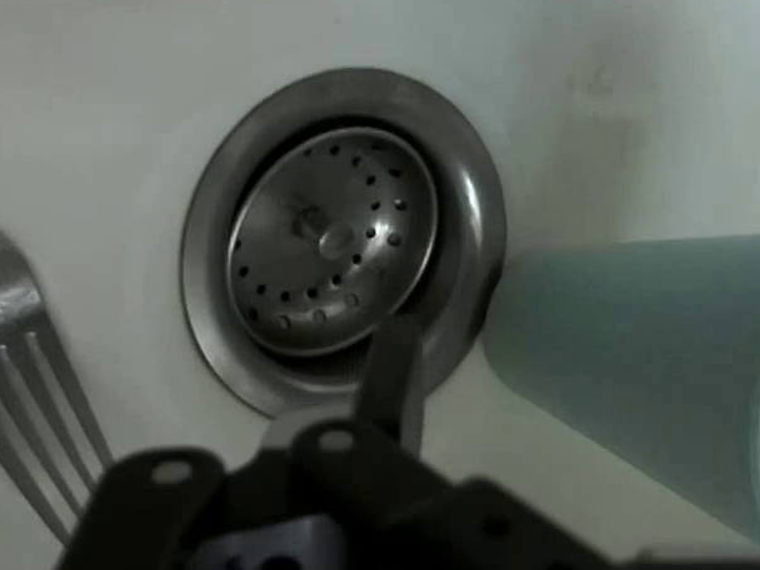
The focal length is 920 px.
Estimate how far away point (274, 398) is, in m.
0.270
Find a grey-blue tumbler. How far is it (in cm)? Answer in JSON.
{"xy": [655, 340], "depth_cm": 23.3}
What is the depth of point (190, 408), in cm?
25.1
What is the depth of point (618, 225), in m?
0.346
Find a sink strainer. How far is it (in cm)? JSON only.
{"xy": [336, 240], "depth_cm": 29.1}
